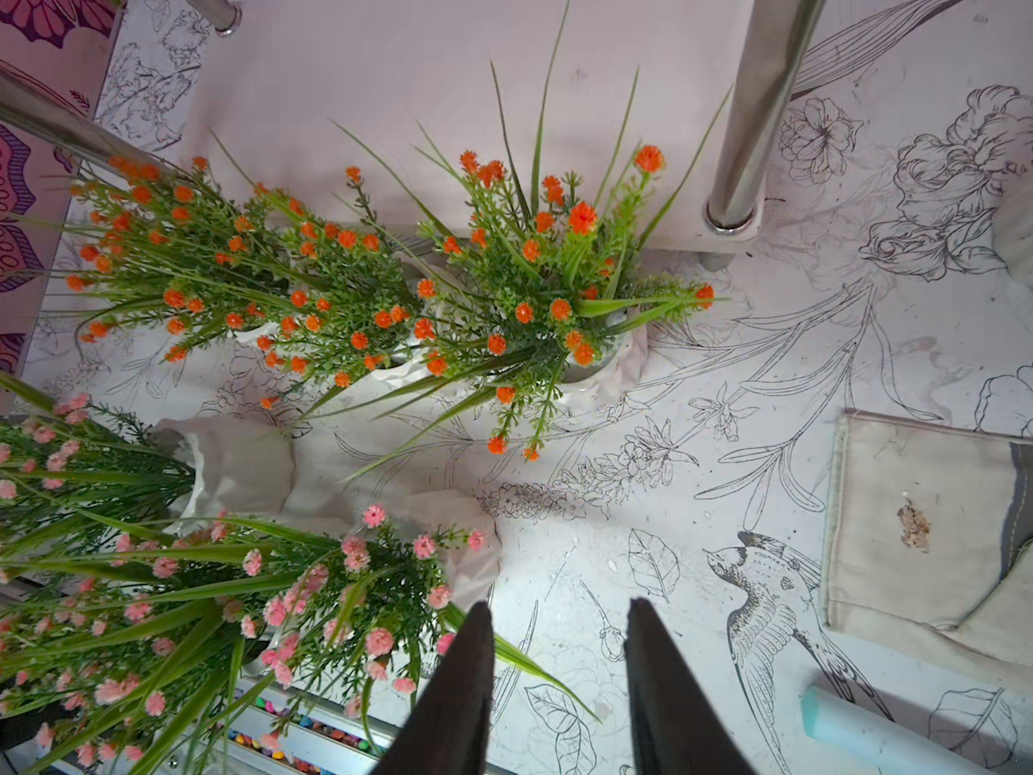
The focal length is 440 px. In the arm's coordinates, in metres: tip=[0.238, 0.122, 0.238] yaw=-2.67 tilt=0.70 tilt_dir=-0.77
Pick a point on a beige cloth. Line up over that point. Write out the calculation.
Beige cloth: at (955, 537)
Going straight down, the gripper lands at: (643, 519)
Gap right in the picture ≈ 0.187 m
Gap up in the picture ≈ -0.002 m
Picture right, in the arm's axes = (cos(yaw), sin(yaw)) = (cos(-2.67), sin(-2.67)) = (-0.891, -0.454)
Picture up, in the arm's axes = (-sin(yaw), cos(yaw)) = (0.454, -0.891)
Move = gap right × picture right + gap up × picture up = 0.187 × (-0.891, -0.454) + (-0.002) × (0.454, -0.891) = (-0.168, -0.083) m
Goal = tip + move = (0.238, 0.122) + (-0.168, -0.083) = (0.070, 0.039) m
Distance to move = √((-0.168)² + (-0.083)²) = 0.187 m
Lined up already (within 0.02 m)? 0.187 ≥ 0.02, so no
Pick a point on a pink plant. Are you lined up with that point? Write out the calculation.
Pink plant: at (286, 605)
Going straight down, the gripper lands at: (643, 519)
Gap right in the picture ≈ -0.145 m
Gap up in the picture ≈ -0.025 m
Picture right, in the arm's axes = (cos(yaw), sin(yaw)) = (cos(-2.67), sin(-2.67)) = (-0.891, -0.454)
Picture up, in the arm's axes = (-sin(yaw), cos(yaw)) = (0.454, -0.891)
Move = gap right × picture right + gap up × picture up = -0.145 × (-0.891, -0.454) + (-0.025) × (0.454, -0.891) = (0.118, 0.088) m
Goal = tip + move = (0.238, 0.122) + (0.118, 0.088) = (0.356, 0.210) m
Distance to move = √(0.118² + 0.088²) = 0.147 m
Lined up (within 0.02 m)? 0.147 ≥ 0.02, so no
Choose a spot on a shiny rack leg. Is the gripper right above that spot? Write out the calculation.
Shiny rack leg: at (748, 121)
Going straight down, the gripper lands at: (643, 519)
Gap right in the picture ≈ 0.061 m
Gap up in the picture ≈ 0.173 m
Picture right, in the arm's axes = (cos(yaw), sin(yaw)) = (cos(-2.67), sin(-2.67)) = (-0.891, -0.454)
Picture up, in the arm's axes = (-sin(yaw), cos(yaw)) = (0.454, -0.891)
Move = gap right × picture right + gap up × picture up = 0.061 × (-0.891, -0.454) + 0.173 × (0.454, -0.891) = (0.024, -0.182) m
Goal = tip + move = (0.238, 0.122) + (0.024, -0.182) = (0.262, -0.060) m
Distance to move = √(0.024² + (-0.182)²) = 0.184 m
Lined up (within 0.02 m)? 0.184 ≥ 0.02, so no
